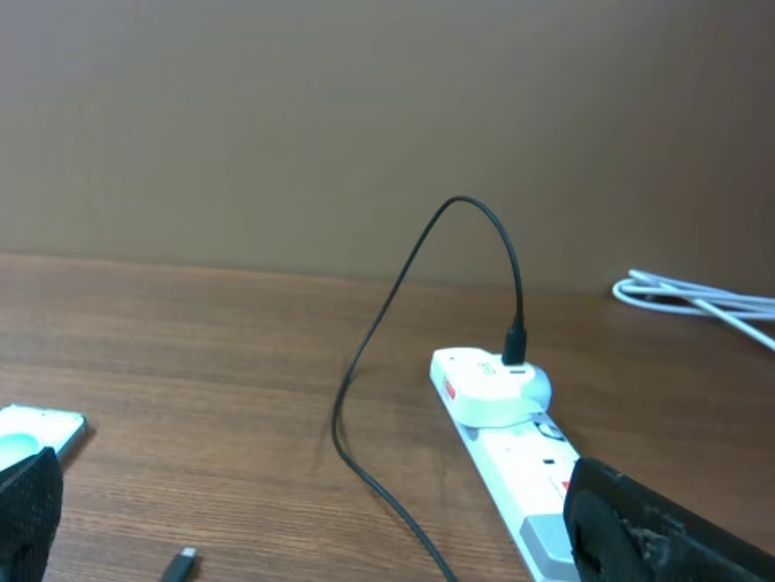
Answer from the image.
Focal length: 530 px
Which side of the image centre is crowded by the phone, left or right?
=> left
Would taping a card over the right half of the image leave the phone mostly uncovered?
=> yes
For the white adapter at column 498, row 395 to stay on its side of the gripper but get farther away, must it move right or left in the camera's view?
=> right
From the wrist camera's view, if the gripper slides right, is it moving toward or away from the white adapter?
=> toward
